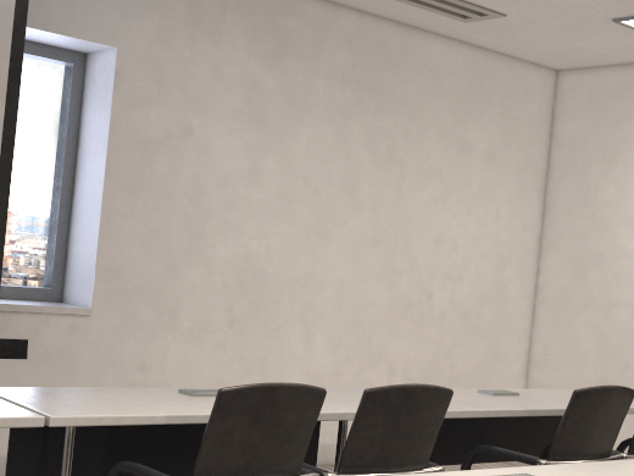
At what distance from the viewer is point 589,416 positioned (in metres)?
3.96

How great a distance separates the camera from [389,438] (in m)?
3.40

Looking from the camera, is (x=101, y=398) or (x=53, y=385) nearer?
(x=101, y=398)

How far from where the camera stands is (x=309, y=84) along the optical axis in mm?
6786

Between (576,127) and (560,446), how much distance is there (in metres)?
4.45

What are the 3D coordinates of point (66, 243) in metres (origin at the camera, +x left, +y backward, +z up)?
(1.41, -6.28, -0.03)

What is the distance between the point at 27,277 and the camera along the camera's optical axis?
6204mm

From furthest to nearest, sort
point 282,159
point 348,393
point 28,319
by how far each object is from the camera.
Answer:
point 282,159, point 28,319, point 348,393

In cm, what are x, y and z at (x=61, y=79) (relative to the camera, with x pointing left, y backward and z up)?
(144, -628, 89)

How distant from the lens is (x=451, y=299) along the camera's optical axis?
24.9 feet

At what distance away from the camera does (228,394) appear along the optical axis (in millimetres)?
2990

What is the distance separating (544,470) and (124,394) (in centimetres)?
149

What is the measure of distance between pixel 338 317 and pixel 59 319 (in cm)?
188

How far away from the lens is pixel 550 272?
8.03m

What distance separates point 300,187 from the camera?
6.78m

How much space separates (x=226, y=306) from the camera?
6488 millimetres

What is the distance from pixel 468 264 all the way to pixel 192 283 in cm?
226

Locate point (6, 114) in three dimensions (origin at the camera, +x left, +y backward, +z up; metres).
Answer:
(1.39, -5.01, 0.55)

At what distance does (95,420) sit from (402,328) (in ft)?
14.2

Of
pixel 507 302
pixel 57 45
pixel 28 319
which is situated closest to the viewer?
pixel 28 319

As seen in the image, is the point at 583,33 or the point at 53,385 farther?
the point at 583,33

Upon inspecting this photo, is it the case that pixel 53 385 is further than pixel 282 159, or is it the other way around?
pixel 282 159

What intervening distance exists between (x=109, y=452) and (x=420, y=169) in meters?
4.01
